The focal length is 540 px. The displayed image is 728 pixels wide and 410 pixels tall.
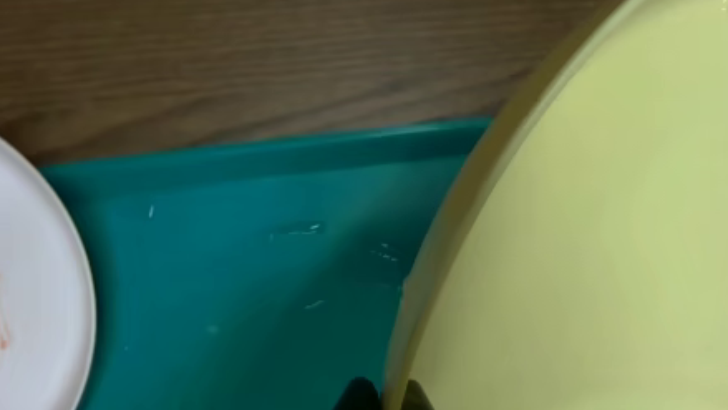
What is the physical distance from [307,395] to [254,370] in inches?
1.09

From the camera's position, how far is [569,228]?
10.1cm

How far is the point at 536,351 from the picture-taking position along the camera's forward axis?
0.10m

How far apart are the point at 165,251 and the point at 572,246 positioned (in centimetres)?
20.5

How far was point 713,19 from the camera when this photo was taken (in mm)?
99

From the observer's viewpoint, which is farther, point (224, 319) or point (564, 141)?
point (224, 319)

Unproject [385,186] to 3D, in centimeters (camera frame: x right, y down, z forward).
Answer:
(1.1, -0.9, 27.1)

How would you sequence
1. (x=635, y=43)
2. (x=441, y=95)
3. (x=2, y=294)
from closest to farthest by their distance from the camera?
(x=635, y=43), (x=2, y=294), (x=441, y=95)

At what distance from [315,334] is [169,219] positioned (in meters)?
0.09

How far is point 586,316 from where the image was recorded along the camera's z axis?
0.11 meters

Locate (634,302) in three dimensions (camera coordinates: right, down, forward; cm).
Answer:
(5.7, 2.0, 11.0)

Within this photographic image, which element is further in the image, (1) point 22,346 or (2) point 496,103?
(2) point 496,103

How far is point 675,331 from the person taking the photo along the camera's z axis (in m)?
0.11

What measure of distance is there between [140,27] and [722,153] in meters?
0.26

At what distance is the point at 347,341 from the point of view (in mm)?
260

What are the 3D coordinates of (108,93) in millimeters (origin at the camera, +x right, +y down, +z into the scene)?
(-124, -54, 266)

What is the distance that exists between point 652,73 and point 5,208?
0.804 ft

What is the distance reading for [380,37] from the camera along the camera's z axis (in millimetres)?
283

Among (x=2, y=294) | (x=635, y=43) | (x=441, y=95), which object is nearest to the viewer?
(x=635, y=43)

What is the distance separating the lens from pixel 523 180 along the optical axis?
0.316ft

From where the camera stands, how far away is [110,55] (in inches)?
10.55

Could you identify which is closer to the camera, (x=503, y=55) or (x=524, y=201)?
(x=524, y=201)

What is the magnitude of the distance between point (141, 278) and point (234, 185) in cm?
6.1
